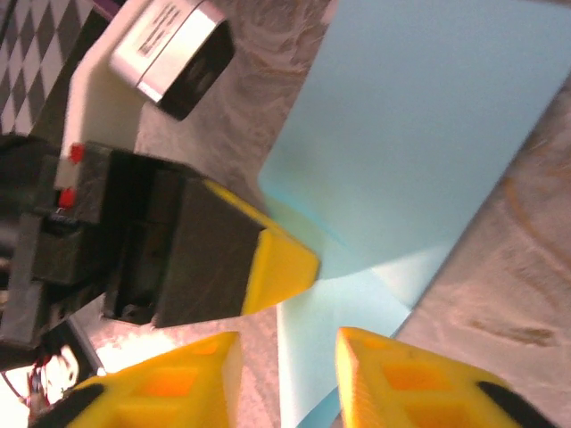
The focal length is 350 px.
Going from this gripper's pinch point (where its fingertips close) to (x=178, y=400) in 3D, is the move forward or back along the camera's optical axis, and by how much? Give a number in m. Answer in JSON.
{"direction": "back", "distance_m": 0.034}

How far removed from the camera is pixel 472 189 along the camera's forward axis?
0.122 metres

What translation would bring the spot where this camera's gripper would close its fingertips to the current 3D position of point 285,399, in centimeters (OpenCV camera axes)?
(-0.1, 5.5, 7.5)

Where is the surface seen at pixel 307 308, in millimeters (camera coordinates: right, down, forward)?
(10, 44, 164)

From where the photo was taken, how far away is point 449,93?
0.128 m

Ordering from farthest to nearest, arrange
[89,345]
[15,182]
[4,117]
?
1. [4,117]
2. [89,345]
3. [15,182]

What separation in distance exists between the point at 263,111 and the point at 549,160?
130 millimetres

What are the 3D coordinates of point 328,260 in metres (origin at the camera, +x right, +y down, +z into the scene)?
(0.019, 0.021, 0.158)

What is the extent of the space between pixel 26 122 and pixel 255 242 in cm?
32.0

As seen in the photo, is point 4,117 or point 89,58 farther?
point 4,117

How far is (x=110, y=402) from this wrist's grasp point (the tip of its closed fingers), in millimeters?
47

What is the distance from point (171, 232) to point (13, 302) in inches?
2.03

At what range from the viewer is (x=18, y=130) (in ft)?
1.122

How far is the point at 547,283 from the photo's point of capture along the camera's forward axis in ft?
0.352

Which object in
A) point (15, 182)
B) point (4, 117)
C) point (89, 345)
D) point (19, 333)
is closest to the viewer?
point (19, 333)

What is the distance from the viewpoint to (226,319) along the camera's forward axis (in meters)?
0.198

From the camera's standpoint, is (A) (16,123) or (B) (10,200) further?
(A) (16,123)

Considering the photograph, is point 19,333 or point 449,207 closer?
point 19,333

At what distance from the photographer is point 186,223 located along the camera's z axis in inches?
5.02

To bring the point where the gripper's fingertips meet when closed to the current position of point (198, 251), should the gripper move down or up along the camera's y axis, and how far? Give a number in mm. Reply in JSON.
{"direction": "up", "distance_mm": 22}

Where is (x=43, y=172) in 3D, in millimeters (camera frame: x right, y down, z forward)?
(-74, -13, 105)

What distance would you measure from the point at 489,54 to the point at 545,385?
110 millimetres

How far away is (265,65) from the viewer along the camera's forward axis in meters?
0.188

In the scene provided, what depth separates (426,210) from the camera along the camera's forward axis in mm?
131

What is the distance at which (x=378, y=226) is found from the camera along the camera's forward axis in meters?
0.143

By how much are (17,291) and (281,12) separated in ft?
0.562

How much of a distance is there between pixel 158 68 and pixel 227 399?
0.108 meters
